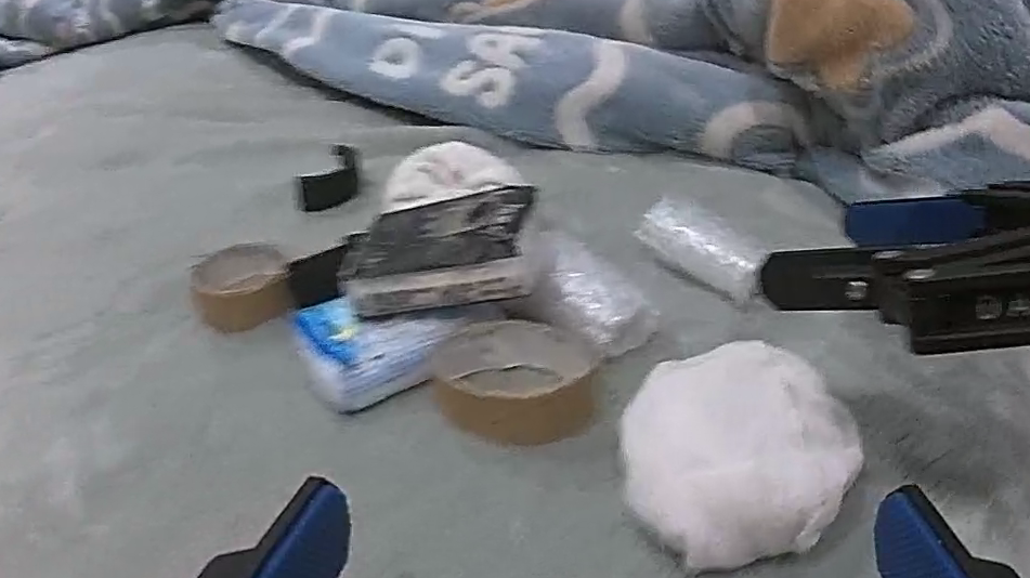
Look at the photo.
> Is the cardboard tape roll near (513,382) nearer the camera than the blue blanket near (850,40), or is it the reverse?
cardboard tape roll
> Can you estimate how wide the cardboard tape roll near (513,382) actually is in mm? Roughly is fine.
54
